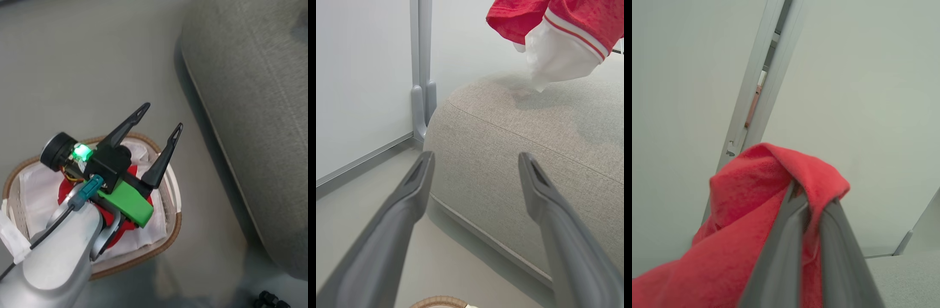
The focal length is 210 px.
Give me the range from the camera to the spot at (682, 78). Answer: 42.6 centimeters
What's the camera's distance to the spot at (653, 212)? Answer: 51.9 centimeters
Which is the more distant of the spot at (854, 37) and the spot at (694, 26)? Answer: The spot at (854, 37)
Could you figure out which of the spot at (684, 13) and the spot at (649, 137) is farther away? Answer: The spot at (649, 137)
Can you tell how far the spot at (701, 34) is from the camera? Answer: 40.4 centimeters
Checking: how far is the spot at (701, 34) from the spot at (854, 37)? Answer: 35.1 centimeters
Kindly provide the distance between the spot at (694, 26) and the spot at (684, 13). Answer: 2.4 centimeters
